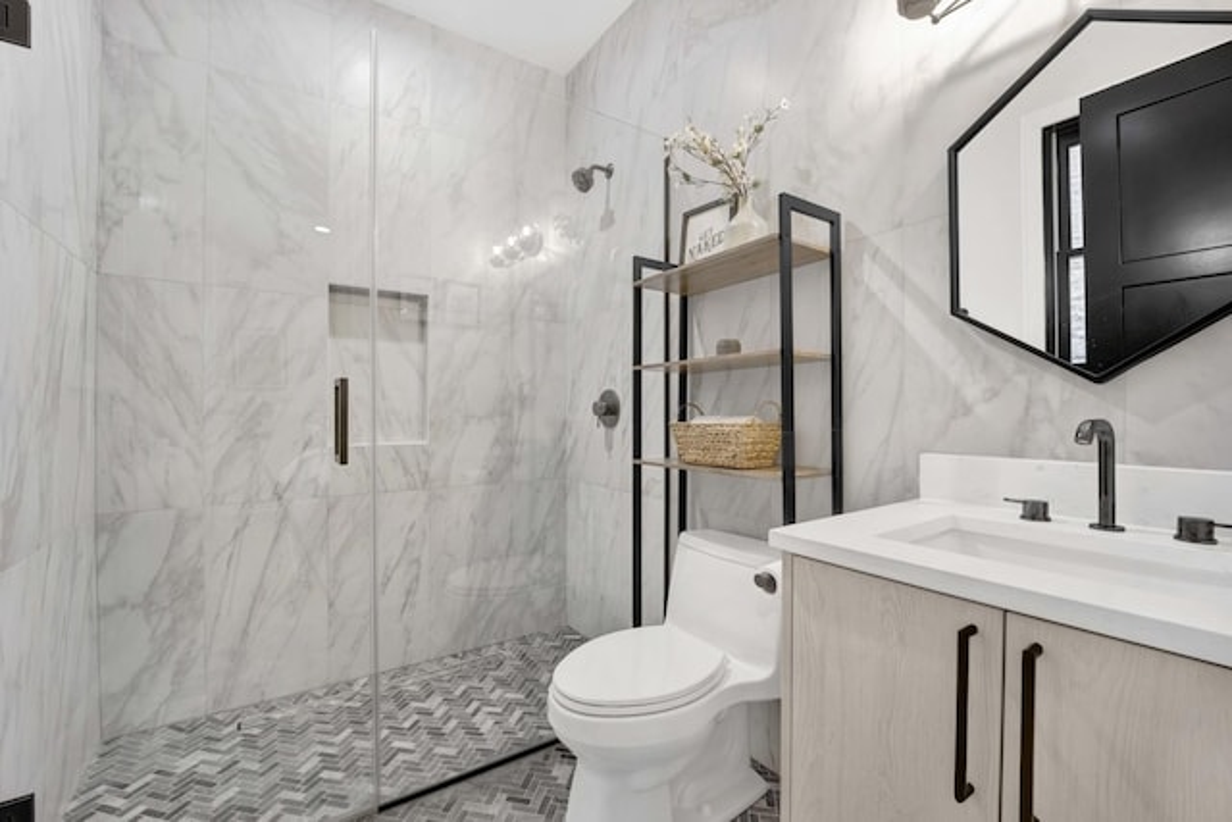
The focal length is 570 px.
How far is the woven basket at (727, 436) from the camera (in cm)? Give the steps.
Edge pixels: (673, 437), (781, 443)
Real size ≈ 30.0 cm
Size in pixels = √((781 - 673)² + (443 - 437)²) = 108 px
Distance = focal length · real size / size in pixels = 570 · 30.0 / 108 = 158.3 cm
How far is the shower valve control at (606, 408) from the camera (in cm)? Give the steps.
Edge pixels: (608, 388), (608, 428)
Real size ≈ 15.7 cm
Size in pixels = 428 - 388 = 40 px
Distance = focal length · real size / size in pixels = 570 · 15.7 / 40 = 223.7 cm
